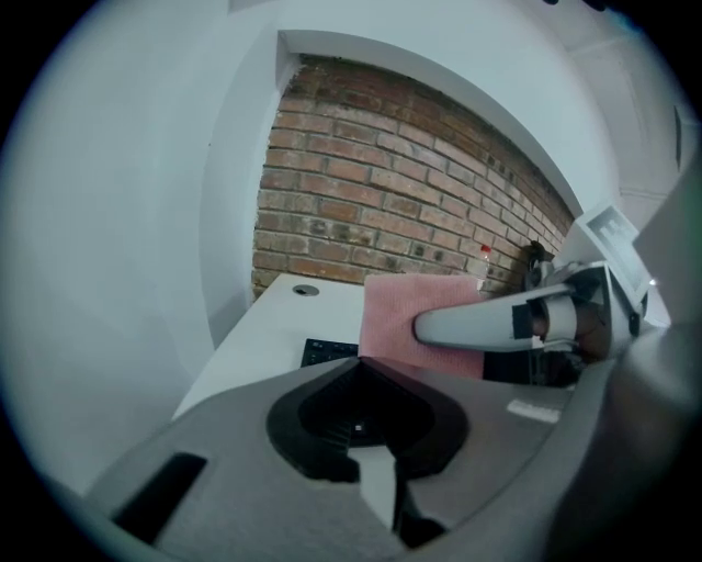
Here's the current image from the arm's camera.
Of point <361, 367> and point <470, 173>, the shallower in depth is point <361, 367>.
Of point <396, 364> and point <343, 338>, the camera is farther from point <343, 338>.
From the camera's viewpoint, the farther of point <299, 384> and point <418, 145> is point <418, 145>.
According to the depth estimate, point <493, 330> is 2.9 in from the camera.
